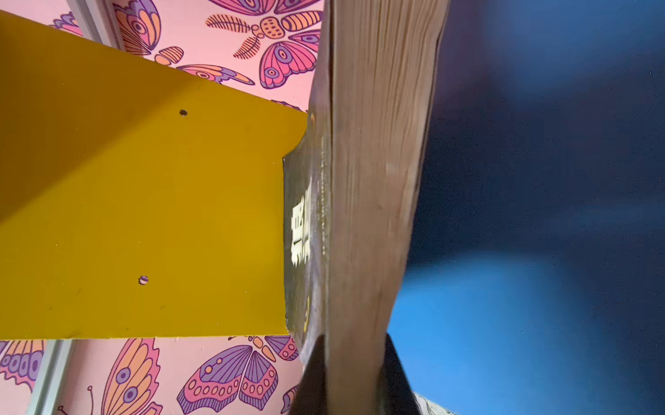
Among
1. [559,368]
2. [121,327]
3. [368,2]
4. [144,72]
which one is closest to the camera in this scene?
[368,2]

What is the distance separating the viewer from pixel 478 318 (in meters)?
0.120

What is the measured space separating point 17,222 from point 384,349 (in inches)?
9.91

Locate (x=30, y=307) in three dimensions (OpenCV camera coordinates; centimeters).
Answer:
(-18.8, 5.8, 20.7)

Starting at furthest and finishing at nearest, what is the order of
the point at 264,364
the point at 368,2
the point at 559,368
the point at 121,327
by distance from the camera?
the point at 264,364 > the point at 121,327 > the point at 559,368 > the point at 368,2

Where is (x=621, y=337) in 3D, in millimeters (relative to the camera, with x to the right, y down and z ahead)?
(79, 33, 80)

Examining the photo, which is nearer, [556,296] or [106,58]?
[556,296]

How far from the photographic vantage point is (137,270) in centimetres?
23.3

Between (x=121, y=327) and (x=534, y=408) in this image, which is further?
(x=121, y=327)

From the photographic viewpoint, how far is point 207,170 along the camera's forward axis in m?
0.265

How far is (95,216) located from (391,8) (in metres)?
0.245

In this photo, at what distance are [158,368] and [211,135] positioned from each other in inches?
19.21

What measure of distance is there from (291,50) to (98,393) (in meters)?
0.598

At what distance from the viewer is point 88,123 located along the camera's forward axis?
0.232 m

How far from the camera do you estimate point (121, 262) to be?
230mm

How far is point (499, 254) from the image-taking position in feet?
0.377

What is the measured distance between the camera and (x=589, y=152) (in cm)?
9.1

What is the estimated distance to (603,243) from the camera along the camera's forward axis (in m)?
0.086

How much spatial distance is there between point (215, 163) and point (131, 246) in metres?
0.084

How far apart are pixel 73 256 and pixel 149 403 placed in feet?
1.548

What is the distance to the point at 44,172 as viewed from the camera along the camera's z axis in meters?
0.217

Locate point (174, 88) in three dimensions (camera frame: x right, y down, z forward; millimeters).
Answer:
(-135, -97, 261)
